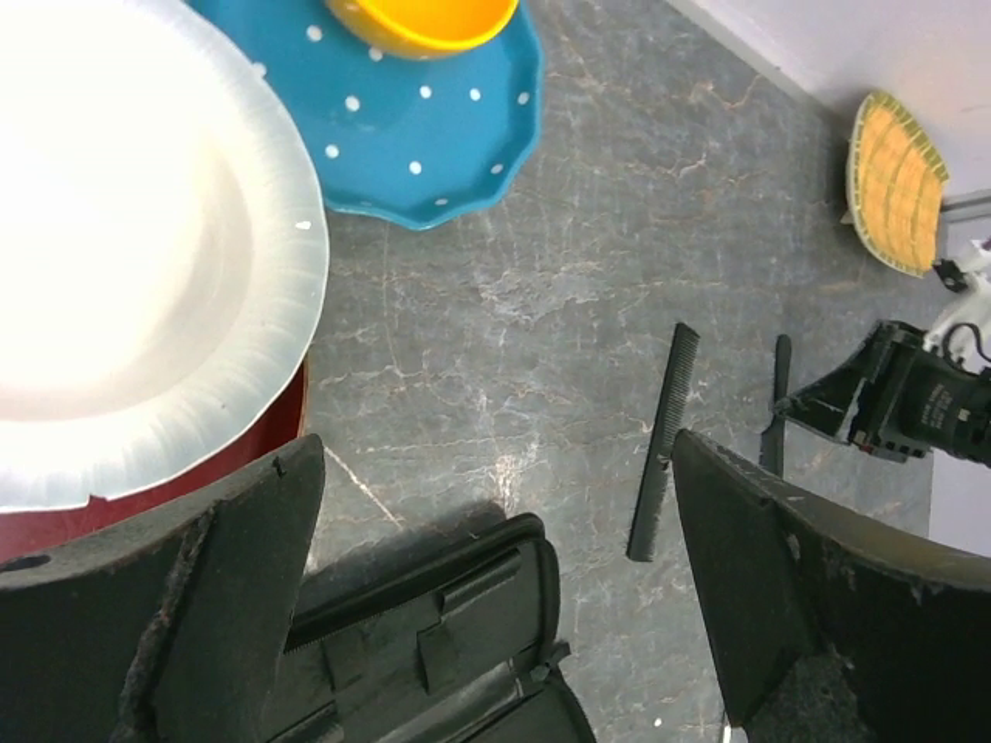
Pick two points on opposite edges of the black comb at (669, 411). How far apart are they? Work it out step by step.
True size ≈ 18.4 cm
Opposite edges: (638, 560), (688, 327)
Size in pixels = √((688 - 638)² + (560 - 327)²) = 238 px
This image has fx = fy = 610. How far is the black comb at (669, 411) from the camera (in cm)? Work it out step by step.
Distance = focal length × true size / size in pixels = 610 × 18.4 / 238 = 47.2 cm
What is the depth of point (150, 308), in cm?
25.6
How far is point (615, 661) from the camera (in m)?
0.435
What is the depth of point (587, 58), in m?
0.423
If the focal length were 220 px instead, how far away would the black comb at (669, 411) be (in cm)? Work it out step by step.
Distance = focal length × true size / size in pixels = 220 × 18.4 / 238 = 17.0 cm
